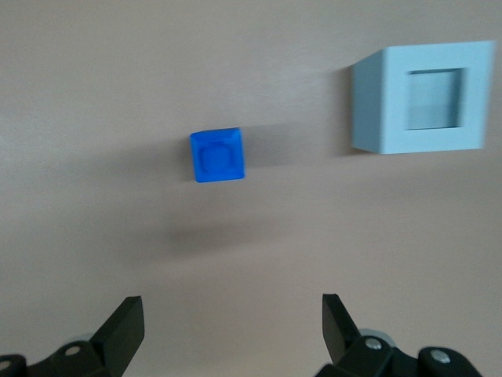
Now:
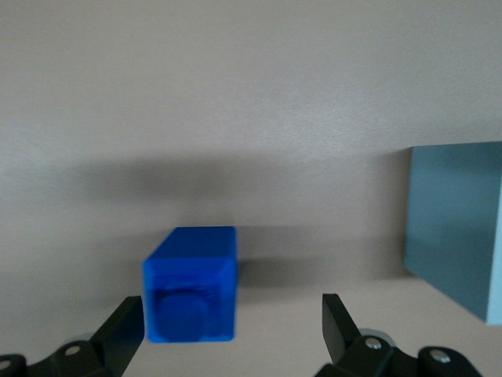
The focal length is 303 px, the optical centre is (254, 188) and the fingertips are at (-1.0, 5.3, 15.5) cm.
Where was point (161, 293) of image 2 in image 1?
[202, 149]
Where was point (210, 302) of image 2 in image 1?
[231, 151]
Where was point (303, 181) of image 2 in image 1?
[282, 94]
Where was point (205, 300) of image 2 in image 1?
[228, 148]
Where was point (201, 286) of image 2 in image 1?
[225, 143]
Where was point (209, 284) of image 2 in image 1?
[229, 143]
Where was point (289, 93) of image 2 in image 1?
[269, 33]
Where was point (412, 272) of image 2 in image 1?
[356, 146]
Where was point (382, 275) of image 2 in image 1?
[338, 154]
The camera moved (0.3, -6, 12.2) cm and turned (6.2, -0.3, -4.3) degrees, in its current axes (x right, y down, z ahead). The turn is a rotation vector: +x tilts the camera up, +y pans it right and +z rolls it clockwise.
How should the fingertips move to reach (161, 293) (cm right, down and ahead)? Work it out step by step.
Same point in image 1: (202, 149)
Lens distortion: small
Corrected for the turn = (202, 149) rotated by (-6.2, 0.3, 4.3) degrees = (206, 178)
Shift in y = 178 - 293 = -115 px
Pixels from centre = 178 - 188 = -10 px
Depth = (focal length * move down - pixels from centre * move ahead) / shift = (303 * (-6) - (-10) * 12.2) / (-115) = (-1818 - (-122)) / (-115) = -1696 / (-115) = 14.7 cm
Right of the camera = (x - centre x) * depth / focal length = (161 - 254) * 14.7 / 303 = -4.5 cm
Down from the camera = (y - centre y) * depth / focal length = (293 - 188) * 14.7 / 303 = 5.1 cm
From the fingertips = (right, down, depth) - fingertips = (-4.5, 5.1, 14.7) - (-1.0, 5.3, 15.5) = (-3.5, -0.2, -0.8) cm
Would the fingertips close on that exact spot? maybe
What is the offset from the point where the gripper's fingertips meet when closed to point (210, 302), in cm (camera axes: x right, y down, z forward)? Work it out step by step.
Same point in image 1: (231, 151)
Lens distortion: small
Corrected for the turn = (231, 151) rotated by (-6.2, 0.3, 4.3) degrees = (234, 182)
Shift in y = 182 - 302 = -120 px
Pixels from centre = 182 - 188 = -6 px
Depth = (focal length * move down - pixels from centre * move ahead) / shift = (303 * (-6) - (-6) * 12.2) / (-120) = (-1818 - (-73.2)) / (-120) = -1744.8 / (-120) = 14.5 cm
Right of the camera = (x - centre x) * depth / focal length = (210 - 254) * 14.5 / 303 = -2.1 cm
Down from the camera = (y - centre y) * depth / focal length = (302 - 188) * 14.5 / 303 = 5.5 cm
From the fingertips = (right, down, depth) - fingertips = (-2.1, 5.5, 14.5) - (-1.0, 5.3, 15.5) = (-1.1, 0.2, -1.0) cm
Would the fingertips close on that exact spot? yes
